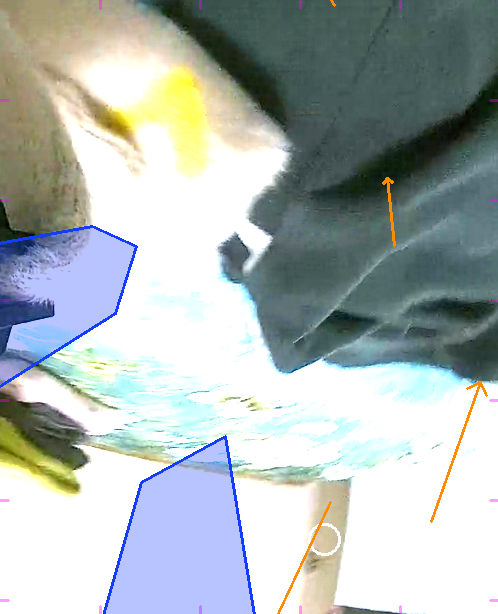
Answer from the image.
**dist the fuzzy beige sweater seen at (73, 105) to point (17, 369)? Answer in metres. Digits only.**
0.575

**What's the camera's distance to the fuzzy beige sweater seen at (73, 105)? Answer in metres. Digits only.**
0.132

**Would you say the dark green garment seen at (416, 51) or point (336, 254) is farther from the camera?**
point (336, 254)

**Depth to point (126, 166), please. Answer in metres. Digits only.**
0.154

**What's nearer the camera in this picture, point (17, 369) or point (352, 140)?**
point (352, 140)

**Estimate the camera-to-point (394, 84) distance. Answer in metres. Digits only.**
0.142

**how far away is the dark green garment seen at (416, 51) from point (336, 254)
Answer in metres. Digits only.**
0.102

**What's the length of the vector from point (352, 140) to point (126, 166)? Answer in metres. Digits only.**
0.095

